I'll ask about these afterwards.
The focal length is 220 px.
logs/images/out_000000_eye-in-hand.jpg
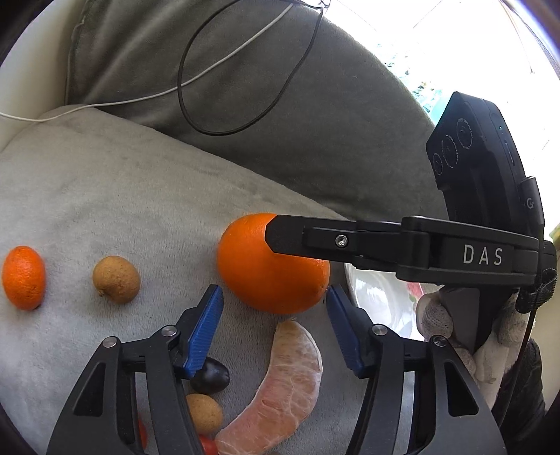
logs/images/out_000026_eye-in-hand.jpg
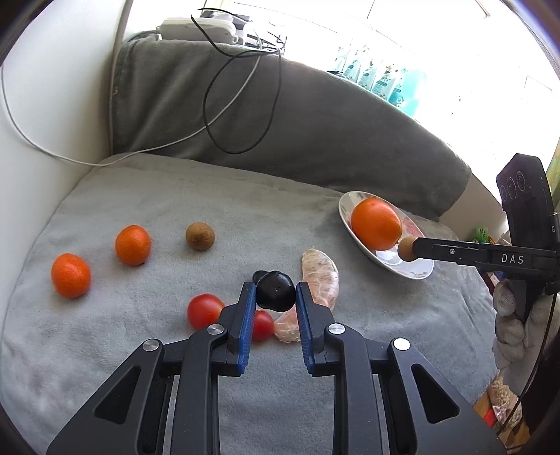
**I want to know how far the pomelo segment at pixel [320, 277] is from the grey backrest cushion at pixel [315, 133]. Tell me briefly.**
Roughly 24.2 cm in a straight line.

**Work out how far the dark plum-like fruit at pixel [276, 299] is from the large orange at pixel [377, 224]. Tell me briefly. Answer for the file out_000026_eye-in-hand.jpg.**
About 18.8 cm, straight-line.

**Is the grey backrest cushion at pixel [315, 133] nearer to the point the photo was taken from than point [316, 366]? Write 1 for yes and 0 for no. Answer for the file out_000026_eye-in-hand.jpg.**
0

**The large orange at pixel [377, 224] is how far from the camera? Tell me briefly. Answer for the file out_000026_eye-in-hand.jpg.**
24.7 cm, roughly.

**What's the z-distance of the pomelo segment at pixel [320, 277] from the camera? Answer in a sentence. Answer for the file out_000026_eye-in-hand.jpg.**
I'd estimate 20.5 cm.

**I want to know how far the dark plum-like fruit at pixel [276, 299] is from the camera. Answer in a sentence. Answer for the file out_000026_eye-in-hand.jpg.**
Its depth is about 11.4 cm.

